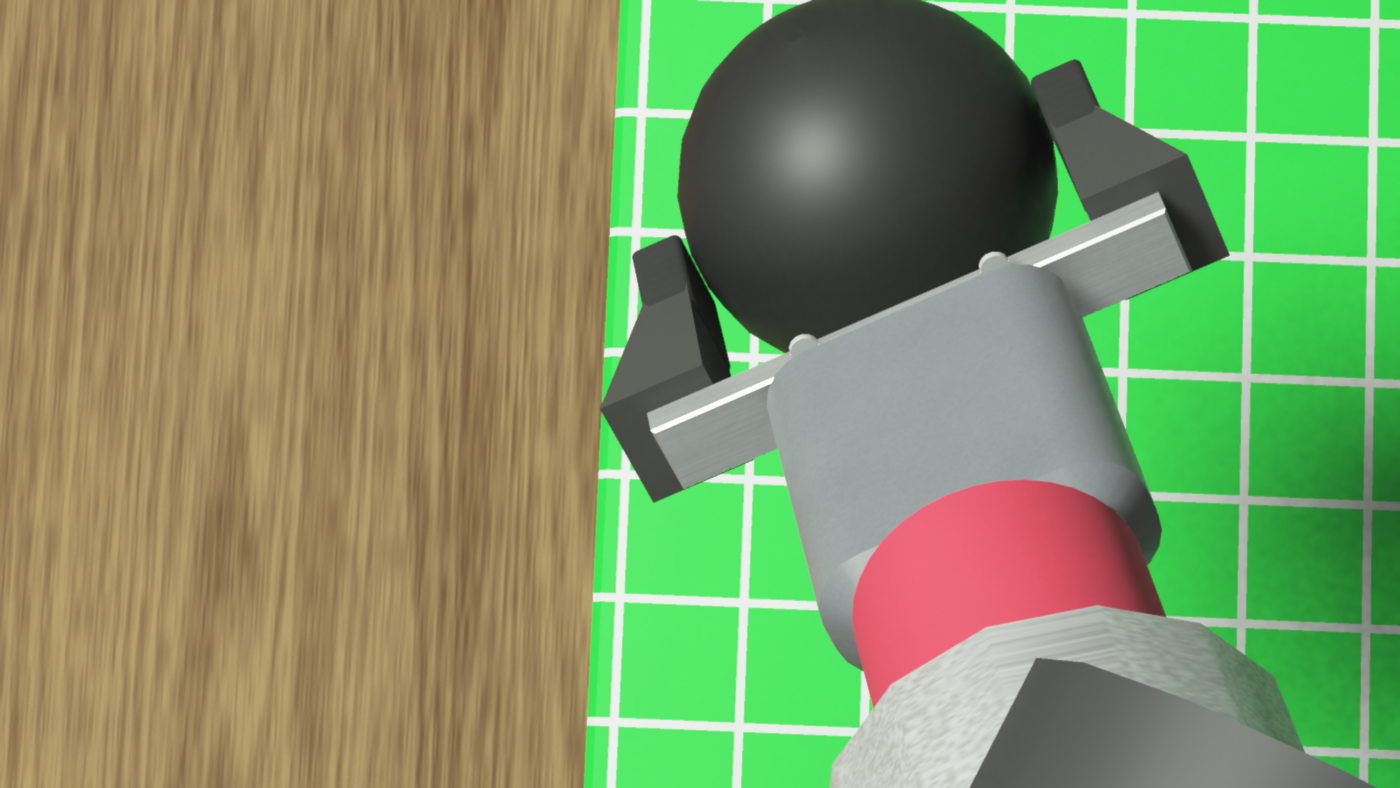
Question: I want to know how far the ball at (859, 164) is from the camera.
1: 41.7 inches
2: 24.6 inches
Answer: 2

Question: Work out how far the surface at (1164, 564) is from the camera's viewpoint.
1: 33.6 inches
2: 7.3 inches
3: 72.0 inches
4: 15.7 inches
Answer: 1

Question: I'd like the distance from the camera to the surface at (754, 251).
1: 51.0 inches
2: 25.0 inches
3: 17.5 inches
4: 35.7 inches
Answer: 2

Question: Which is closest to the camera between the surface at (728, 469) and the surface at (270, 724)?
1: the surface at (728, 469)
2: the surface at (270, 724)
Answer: 1

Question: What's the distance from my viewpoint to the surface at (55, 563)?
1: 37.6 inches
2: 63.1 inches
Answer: 2

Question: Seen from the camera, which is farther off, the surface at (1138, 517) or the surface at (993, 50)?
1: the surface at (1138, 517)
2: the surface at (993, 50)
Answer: 2

